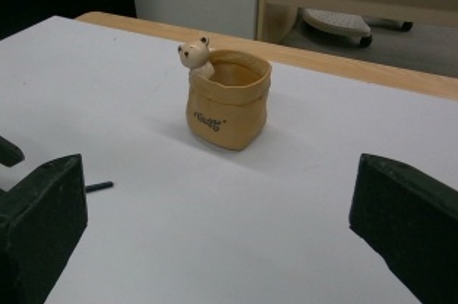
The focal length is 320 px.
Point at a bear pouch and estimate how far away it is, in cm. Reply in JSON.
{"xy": [227, 97], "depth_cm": 28.2}
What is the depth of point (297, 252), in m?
0.239
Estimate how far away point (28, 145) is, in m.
0.354
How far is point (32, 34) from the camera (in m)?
0.599
